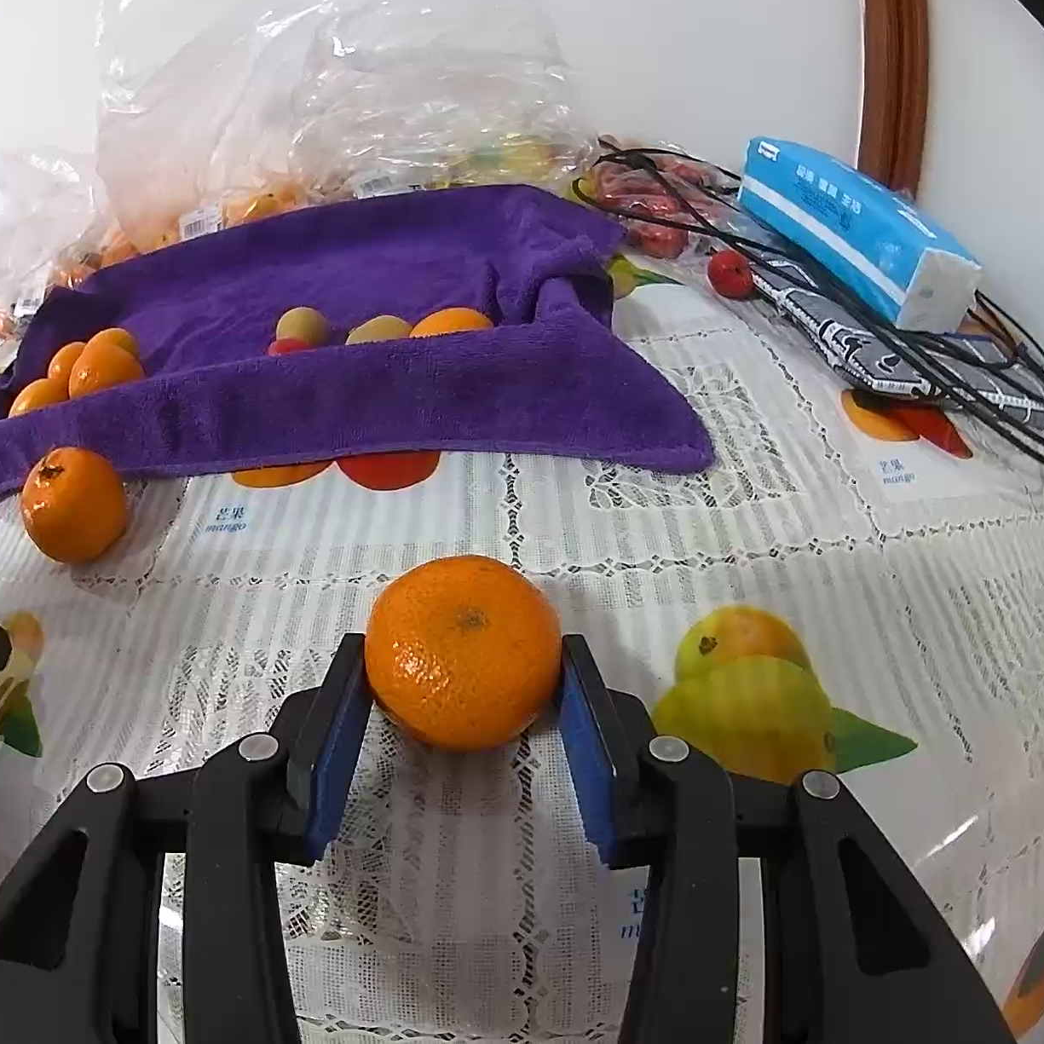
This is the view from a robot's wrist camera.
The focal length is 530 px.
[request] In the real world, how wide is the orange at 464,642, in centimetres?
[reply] Around 4.0 cm across.
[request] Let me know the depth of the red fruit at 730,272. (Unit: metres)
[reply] About 0.235 m.
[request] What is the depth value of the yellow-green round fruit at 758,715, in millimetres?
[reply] Somewhere near 108 mm.
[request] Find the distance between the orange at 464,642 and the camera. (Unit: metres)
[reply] I'd say 0.096 m.
